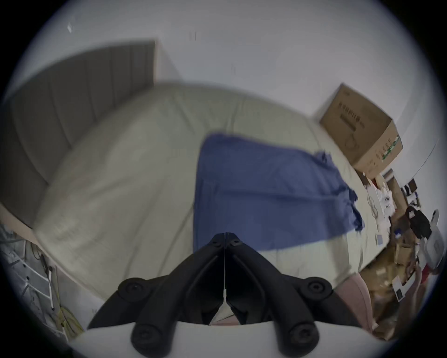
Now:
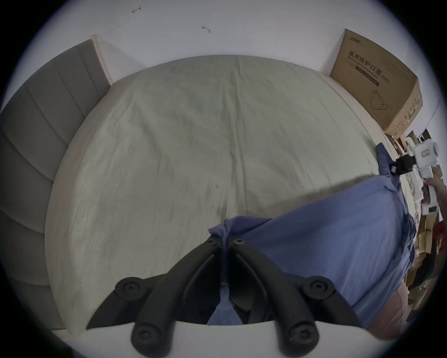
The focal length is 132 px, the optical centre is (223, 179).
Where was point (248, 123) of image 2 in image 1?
[236, 129]
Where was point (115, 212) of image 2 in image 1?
[162, 142]
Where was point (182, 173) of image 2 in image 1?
[201, 137]
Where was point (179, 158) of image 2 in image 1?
[201, 132]
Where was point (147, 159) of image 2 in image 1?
[185, 128]
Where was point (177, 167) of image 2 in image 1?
[200, 135]
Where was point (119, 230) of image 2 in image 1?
[162, 148]
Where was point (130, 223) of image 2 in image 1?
[170, 147]
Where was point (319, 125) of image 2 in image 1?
[279, 140]
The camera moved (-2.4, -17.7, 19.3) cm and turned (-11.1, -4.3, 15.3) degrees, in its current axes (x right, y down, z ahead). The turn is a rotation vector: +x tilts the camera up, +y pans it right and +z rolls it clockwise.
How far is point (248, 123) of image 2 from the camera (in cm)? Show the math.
Same point in image 1: (236, 129)
Lens distortion: small
With the camera's turn undone = (236, 129) rotated by (11.1, 4.3, -15.3) degrees = (229, 93)
Parallax in y = 93 − 123 = -30 px
Pixels from centre = 93 − 179 = -86 px
Depth = (focal length × move down − pixels from centre × move ahead) ÷ parallax = (132 × (-17.7) − (-86) × 19.3) ÷ (-30) = (-2336.4 − (-1659.8)) ÷ (-30) = -676.6 ÷ (-30) = 22.6 cm
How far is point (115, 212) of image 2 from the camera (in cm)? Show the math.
Same point in image 1: (162, 142)
Lens distortion: too large to triangulate
Depth by eye ≈ 15.0 cm
